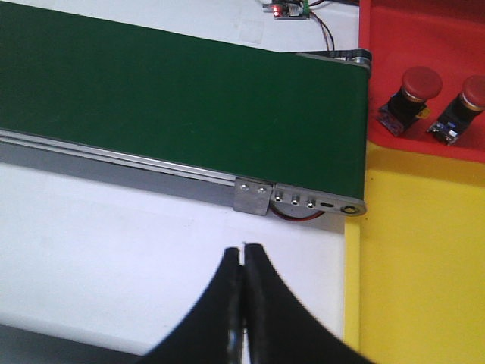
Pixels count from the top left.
**Question:** Which side of the photo is the red-capped push button @ <421, 81> on, right or left?
**Answer:** Right

**Question:** If the hand sits mid-frame, which side of it, right or left, has less room to spare because of the red-capped push button @ <421, 81>?
**Answer:** Right

